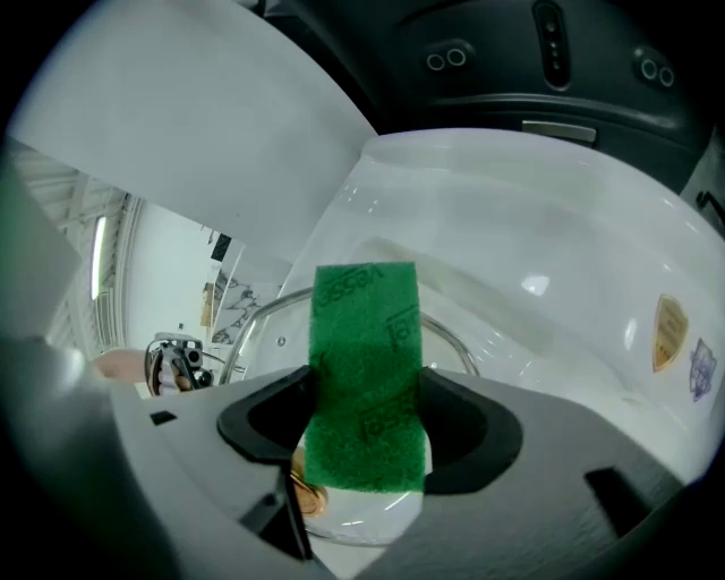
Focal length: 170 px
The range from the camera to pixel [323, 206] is 0.226 m.
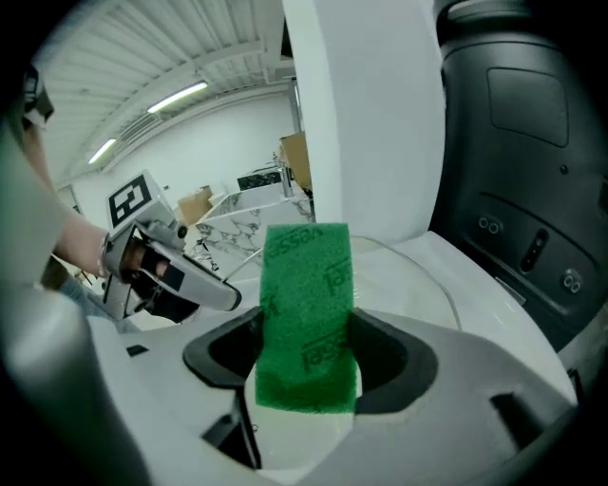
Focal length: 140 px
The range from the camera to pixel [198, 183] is 3.189 m.
